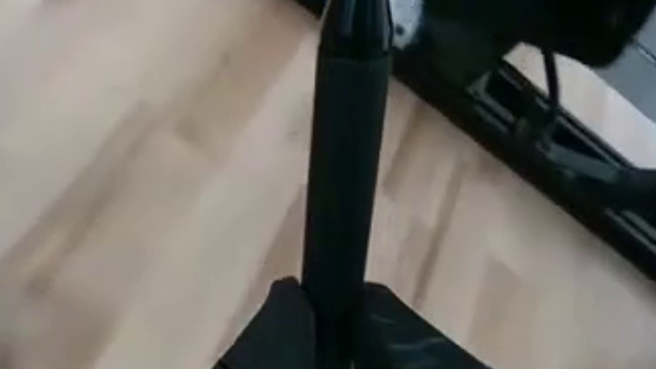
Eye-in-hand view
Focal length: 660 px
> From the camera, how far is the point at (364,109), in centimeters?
8.8
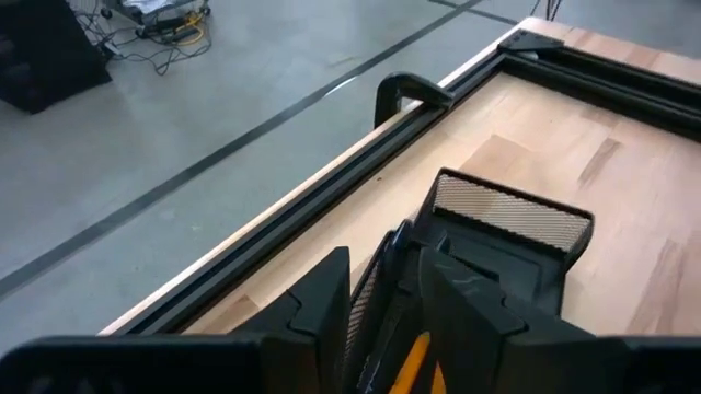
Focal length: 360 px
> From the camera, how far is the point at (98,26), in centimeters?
230.8
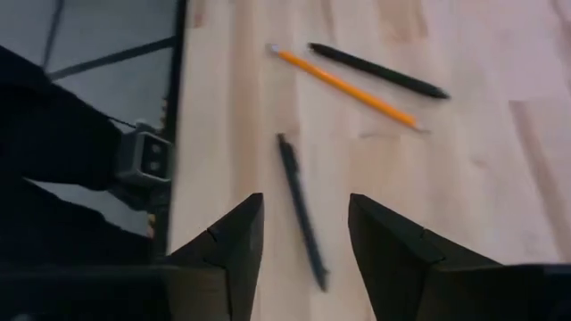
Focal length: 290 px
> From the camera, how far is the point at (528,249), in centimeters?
20.3
